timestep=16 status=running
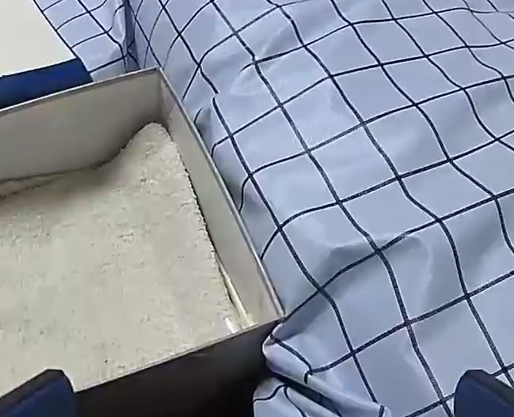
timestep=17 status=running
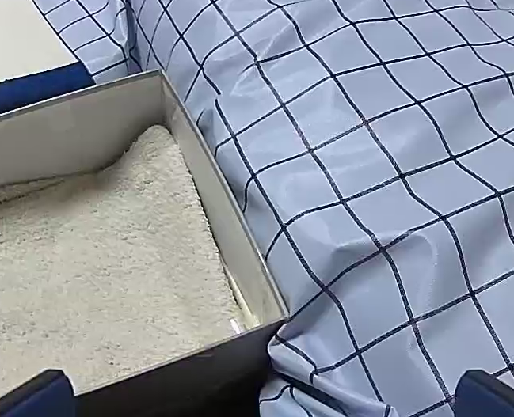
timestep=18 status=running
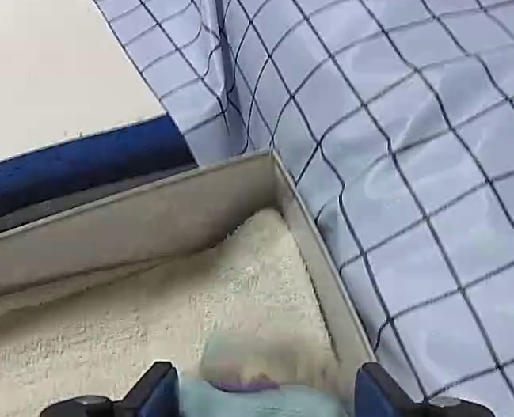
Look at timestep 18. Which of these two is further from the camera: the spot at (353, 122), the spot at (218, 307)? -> spot at (218, 307)
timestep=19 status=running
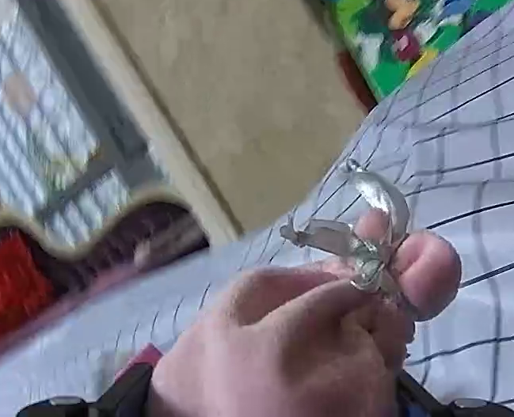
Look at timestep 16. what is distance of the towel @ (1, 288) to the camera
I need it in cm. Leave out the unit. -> 37.5
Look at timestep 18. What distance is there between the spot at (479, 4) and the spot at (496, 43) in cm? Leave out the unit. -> 3.8
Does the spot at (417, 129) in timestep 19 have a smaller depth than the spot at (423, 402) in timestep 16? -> no
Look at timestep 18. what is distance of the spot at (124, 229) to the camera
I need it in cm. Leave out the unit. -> 33.4
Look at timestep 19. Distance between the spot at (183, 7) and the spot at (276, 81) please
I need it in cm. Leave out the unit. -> 19.9
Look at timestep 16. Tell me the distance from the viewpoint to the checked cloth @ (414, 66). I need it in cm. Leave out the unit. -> 35.4
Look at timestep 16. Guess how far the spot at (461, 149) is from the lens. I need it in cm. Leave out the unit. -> 31.4
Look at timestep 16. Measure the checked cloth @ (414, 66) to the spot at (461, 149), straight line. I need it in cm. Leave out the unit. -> 7.0
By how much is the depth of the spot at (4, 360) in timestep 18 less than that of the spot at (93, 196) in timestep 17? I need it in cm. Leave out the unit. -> 7.9
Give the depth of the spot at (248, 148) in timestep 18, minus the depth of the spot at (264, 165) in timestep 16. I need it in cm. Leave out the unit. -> 9.1
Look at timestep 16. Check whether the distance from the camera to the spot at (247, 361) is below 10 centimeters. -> no
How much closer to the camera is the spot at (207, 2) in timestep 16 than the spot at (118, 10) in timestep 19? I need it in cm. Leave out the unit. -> 56.5
